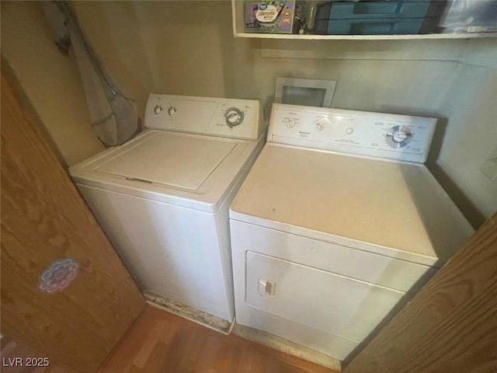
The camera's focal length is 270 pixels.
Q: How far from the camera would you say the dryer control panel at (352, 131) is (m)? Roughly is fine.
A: 1.04 m
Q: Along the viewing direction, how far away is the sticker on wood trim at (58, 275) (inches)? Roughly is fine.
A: 35 in
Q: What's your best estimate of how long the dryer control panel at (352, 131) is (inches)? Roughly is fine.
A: 24 in
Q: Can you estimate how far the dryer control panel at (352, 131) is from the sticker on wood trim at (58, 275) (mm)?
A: 1153 mm
